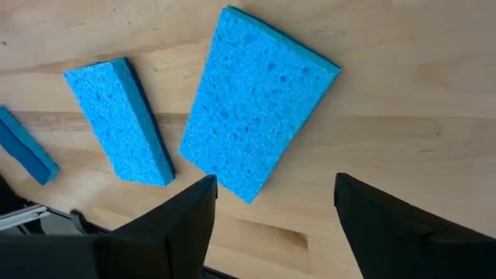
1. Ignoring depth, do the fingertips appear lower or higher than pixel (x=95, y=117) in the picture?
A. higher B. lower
B
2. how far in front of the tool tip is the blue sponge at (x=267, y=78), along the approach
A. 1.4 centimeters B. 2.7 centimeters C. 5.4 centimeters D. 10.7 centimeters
B
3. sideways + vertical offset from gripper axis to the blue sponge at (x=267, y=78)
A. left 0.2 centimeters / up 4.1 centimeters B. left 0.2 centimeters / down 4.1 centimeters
A
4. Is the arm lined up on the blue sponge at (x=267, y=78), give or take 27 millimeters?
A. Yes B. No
B
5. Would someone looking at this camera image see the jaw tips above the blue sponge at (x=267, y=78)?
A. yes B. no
B
